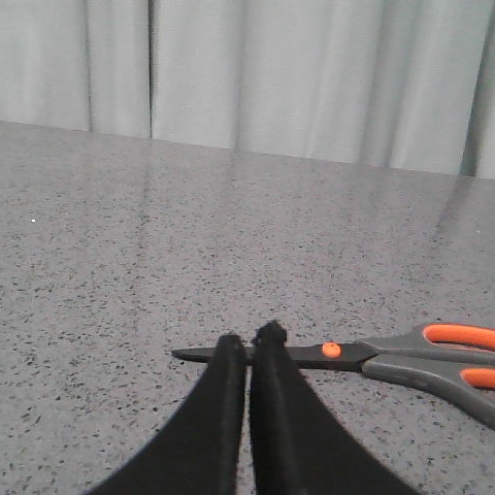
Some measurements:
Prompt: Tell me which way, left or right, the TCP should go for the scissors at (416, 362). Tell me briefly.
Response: That's right.

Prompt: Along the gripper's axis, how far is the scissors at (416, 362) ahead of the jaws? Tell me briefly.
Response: Something like 12.2 cm.

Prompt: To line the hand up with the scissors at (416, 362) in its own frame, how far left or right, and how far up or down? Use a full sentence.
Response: The gripper should go 8.6 cm to the right and 8.5 cm down.

